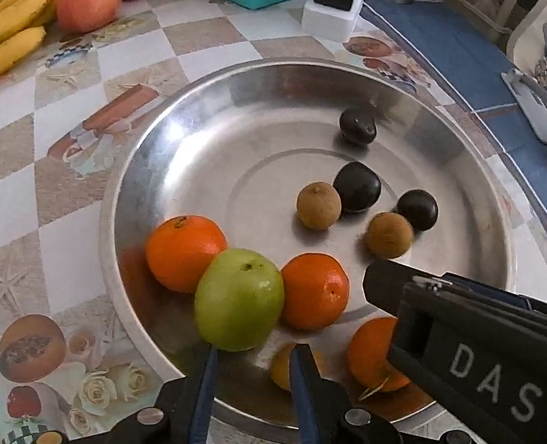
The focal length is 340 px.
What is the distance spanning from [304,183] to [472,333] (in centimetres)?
17.0

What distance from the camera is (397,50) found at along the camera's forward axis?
0.996 ft

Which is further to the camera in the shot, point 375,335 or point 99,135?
point 99,135

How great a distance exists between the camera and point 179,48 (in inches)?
10.67

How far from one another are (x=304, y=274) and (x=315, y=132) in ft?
0.39

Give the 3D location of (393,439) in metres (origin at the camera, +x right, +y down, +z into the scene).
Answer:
(0.029, 0.049, 0.063)

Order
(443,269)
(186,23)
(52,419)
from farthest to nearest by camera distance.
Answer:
(186,23)
(443,269)
(52,419)

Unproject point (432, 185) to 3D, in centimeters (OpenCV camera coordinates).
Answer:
(11.0, -2.8, 21.7)

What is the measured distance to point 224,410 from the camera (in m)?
0.12

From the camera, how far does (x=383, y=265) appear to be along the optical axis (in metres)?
0.13

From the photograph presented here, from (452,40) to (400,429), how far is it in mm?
426

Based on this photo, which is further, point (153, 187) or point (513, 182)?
point (513, 182)

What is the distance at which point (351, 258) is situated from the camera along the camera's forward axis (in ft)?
0.63

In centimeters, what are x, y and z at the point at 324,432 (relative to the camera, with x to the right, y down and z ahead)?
(1.3, 5.0, 7.0)

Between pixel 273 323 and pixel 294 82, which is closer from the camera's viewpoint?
pixel 273 323

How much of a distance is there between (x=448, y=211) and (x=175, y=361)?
7.47 inches

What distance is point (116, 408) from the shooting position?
140 mm

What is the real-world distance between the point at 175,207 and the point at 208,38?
0.19 m

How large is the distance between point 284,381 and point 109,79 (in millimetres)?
268

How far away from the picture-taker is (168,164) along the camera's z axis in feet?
0.64

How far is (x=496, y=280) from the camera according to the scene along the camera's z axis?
165mm

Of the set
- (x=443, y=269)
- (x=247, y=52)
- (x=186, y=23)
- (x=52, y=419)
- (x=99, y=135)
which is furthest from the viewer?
(x=186, y=23)

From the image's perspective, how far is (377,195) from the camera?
193 millimetres
